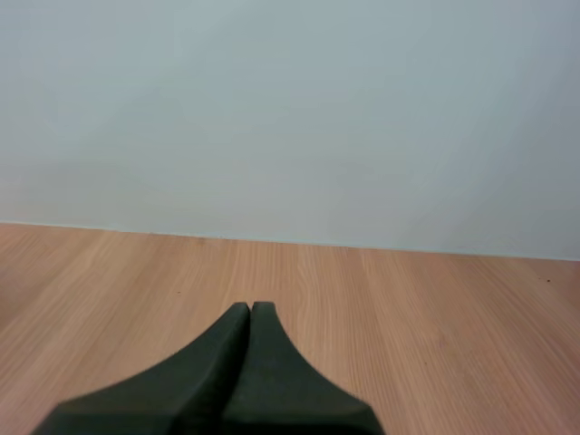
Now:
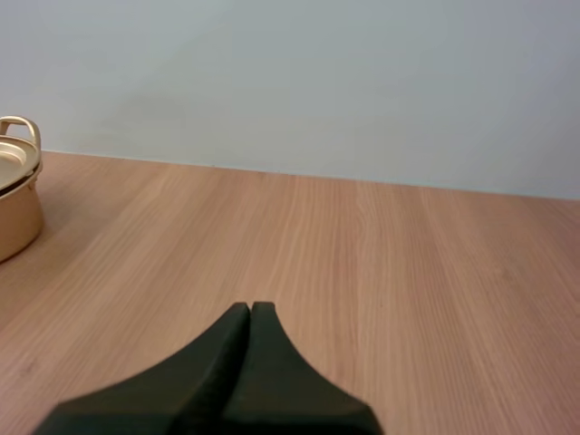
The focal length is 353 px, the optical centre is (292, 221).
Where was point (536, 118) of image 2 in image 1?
[458, 184]
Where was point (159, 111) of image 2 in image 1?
[92, 179]
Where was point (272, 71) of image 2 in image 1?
[209, 141]
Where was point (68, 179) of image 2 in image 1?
out of view
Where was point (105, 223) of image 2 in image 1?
[21, 306]
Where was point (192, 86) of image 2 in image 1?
[128, 154]
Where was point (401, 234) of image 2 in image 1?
[341, 301]
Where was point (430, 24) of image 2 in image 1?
[358, 102]
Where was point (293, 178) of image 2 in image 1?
[234, 243]
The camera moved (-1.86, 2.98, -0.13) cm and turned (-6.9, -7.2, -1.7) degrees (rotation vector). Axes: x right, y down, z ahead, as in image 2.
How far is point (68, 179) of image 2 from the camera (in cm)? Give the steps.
Same point in image 1: out of view, so can't triangulate
Depth ≈ 45.4 cm
